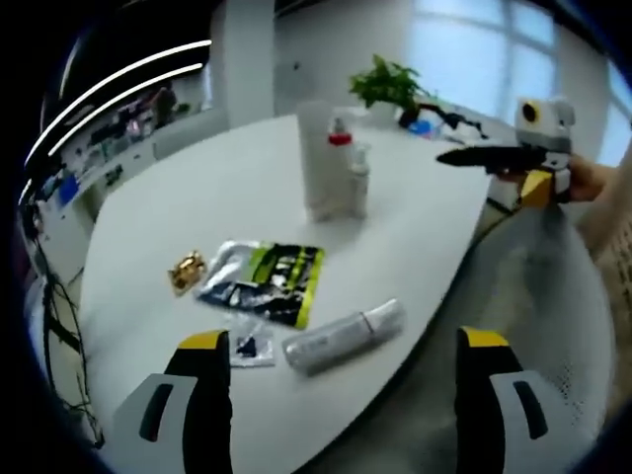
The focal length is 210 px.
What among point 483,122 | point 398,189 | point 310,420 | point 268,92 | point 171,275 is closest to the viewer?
point 310,420

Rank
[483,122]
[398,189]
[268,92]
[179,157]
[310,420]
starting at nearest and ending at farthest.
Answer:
[310,420] < [398,189] < [179,157] < [483,122] < [268,92]

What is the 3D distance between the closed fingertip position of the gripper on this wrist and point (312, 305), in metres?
0.11

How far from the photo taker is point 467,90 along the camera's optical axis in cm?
134.7

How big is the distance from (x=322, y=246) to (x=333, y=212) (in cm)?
7.1

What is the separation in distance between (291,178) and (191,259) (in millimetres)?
279

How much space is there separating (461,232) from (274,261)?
316mm

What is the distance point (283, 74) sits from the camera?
2.44 meters

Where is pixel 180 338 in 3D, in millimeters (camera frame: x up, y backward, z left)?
(-115, -181, 188)

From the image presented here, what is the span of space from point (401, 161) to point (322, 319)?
19.68 inches

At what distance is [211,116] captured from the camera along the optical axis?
0.89 meters

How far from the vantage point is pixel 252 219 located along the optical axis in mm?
341

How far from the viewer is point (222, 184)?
1.450 feet

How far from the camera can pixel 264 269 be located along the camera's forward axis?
0.855ft

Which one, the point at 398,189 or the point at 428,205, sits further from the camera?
the point at 398,189

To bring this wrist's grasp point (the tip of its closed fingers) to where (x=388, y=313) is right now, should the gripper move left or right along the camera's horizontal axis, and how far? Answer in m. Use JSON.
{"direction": "right", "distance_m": 0.056}

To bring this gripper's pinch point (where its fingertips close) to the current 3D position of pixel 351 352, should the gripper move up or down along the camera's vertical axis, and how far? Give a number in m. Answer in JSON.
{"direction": "down", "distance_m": 0.060}

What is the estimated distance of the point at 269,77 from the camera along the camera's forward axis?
6.848 ft

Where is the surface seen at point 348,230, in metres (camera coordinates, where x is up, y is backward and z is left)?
(0.019, -0.323, -0.018)

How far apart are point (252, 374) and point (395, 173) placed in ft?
1.63

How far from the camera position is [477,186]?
18.67 inches

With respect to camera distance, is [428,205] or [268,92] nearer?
[428,205]

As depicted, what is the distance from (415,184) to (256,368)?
464 mm

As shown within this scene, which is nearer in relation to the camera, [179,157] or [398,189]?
[398,189]

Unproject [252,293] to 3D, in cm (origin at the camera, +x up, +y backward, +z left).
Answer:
(-6.1, -23.3, 10.1)

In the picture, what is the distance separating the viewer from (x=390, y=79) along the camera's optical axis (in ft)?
2.48

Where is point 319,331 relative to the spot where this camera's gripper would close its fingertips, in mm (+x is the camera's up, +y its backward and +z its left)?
(-31, -56, 13)
